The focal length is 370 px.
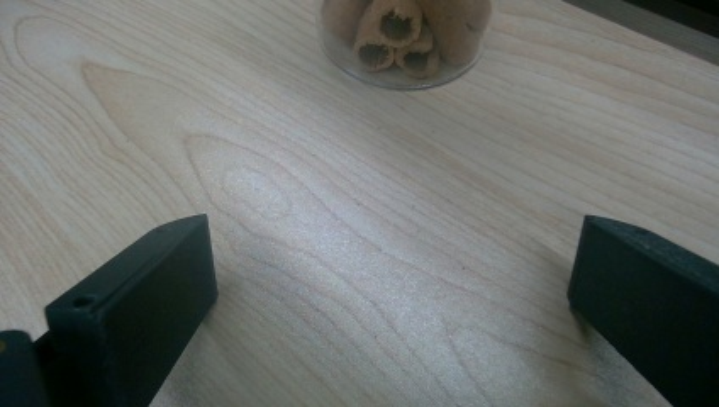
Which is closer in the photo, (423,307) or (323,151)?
(423,307)

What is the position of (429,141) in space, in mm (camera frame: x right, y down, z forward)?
(26, -22, 135)

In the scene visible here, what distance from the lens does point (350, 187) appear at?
12.8 cm

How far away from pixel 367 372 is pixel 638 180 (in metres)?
0.111

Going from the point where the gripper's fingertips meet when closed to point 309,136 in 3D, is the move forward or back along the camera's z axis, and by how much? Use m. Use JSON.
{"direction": "forward", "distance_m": 0.026}

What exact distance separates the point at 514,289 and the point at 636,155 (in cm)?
7.1

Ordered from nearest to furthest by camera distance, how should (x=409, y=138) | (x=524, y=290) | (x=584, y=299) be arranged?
(x=584, y=299), (x=524, y=290), (x=409, y=138)

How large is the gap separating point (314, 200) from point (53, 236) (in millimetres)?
87

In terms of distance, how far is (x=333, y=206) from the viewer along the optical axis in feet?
0.409

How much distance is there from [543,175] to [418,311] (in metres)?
0.065

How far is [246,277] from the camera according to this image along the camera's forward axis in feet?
0.373

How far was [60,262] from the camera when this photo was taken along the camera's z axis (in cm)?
11.7

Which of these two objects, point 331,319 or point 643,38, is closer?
point 331,319

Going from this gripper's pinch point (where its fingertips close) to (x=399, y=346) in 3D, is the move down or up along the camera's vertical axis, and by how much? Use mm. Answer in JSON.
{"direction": "down", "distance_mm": 34}

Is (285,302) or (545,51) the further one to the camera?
(545,51)

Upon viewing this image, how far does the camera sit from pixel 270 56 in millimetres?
158

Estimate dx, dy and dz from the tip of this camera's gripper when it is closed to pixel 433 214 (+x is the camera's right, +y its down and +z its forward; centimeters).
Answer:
(1.6, -0.3, 0.9)

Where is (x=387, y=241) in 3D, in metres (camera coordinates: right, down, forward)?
(0.009, 0.012, 0.118)

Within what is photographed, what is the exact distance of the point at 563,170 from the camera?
0.128 m

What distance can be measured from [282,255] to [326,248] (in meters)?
0.014

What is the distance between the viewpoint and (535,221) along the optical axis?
120 millimetres

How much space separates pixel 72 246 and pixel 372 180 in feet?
0.331

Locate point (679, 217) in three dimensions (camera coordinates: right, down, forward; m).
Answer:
(0.104, 0.005, 0.119)

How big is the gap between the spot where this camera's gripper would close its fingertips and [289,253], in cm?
3.3

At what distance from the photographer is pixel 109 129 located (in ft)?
0.467

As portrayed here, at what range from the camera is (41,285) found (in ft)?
0.373

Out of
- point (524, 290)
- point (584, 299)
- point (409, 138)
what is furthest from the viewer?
point (409, 138)
